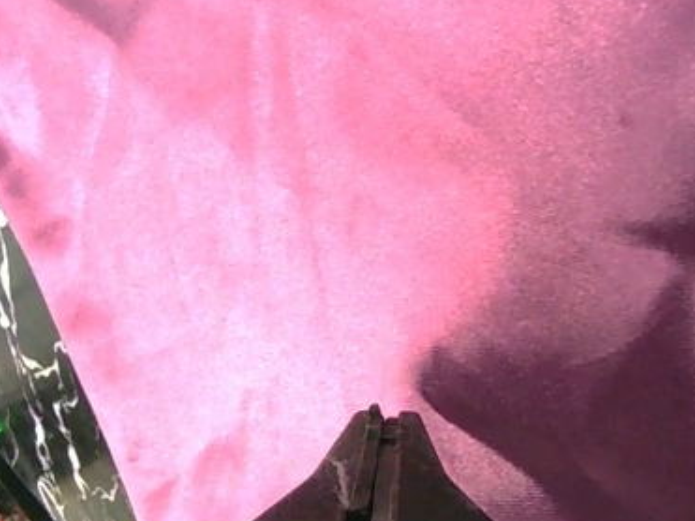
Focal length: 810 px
farther of the point at x=428, y=265 and the point at x=285, y=520 = The point at x=428, y=265.
farther of the point at x=420, y=312 and the point at x=649, y=184 = The point at x=420, y=312.
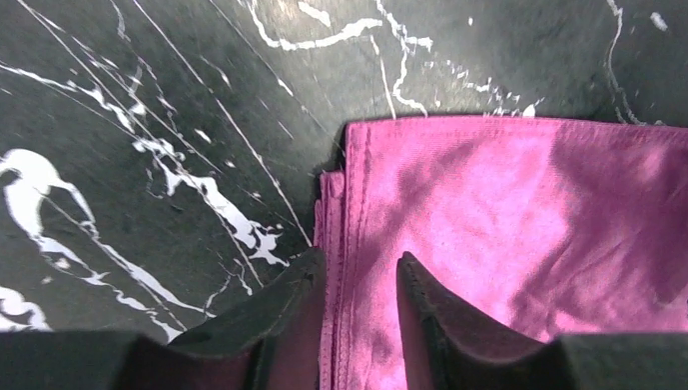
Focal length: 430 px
farther of the point at x=254, y=11 and the point at x=435, y=210 = The point at x=435, y=210.
farther of the point at x=68, y=74 and the point at x=221, y=289 = The point at x=221, y=289.
